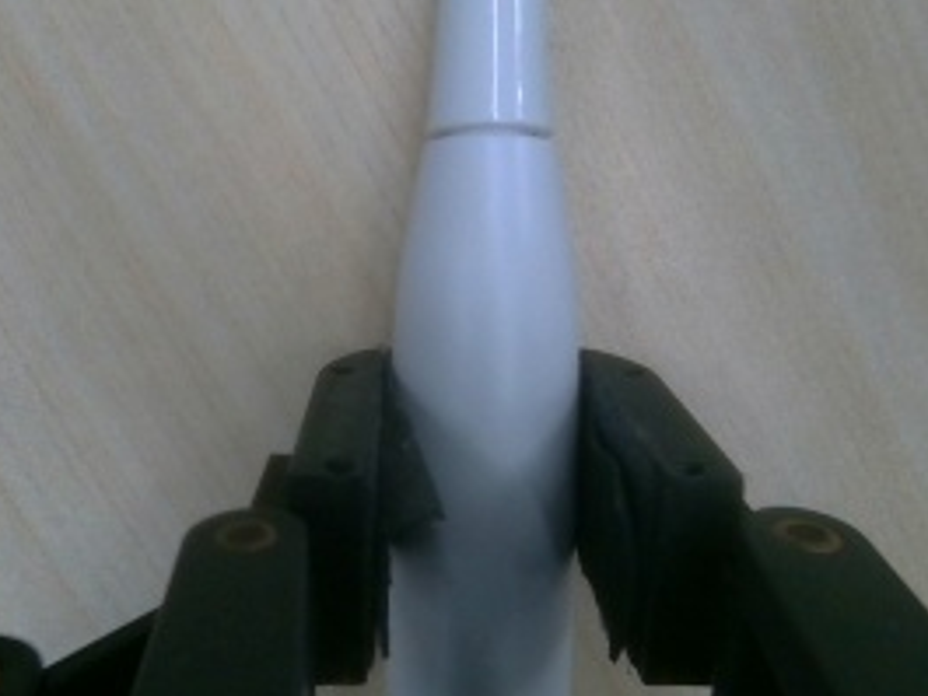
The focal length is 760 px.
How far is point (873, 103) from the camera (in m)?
0.11
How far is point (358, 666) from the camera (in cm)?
7.4
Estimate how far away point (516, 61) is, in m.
0.08
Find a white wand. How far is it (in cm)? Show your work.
Pixel: (485, 204)
Endpoints: (393, 359), (575, 361)
Size in pixels = √((575 - 393)² + (361 - 359)²) = 182 px
Actual size ≈ 2.1 cm
Distance = focal length · actual size / size in pixels = 760 · 2.1 / 182 = 8.8 cm
